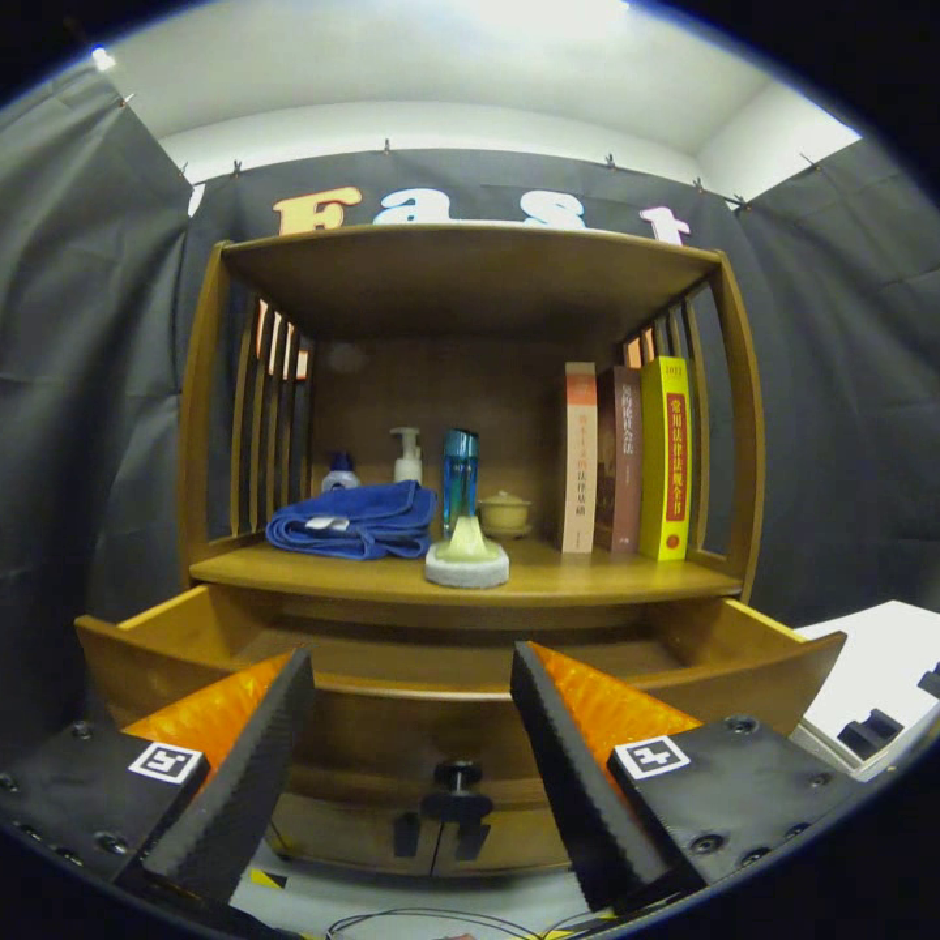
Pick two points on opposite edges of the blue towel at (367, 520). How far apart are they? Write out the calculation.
True size ≈ 19.0 cm
Edge pixels: (269, 523), (431, 519)
Size in the image = sqrt((431 - 269)^2 + (523 - 519)^2) = 162 px
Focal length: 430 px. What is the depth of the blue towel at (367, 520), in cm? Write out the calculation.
Depth = focal length * true size / size in the image = 430 * 19.0 / 162 = 50.4 cm
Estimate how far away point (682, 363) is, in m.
0.432
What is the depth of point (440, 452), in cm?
70.8
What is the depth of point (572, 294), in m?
0.482
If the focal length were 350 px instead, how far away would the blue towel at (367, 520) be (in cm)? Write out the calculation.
Depth = focal length * true size / size in the image = 350 * 19.0 / 162 = 41.0 cm
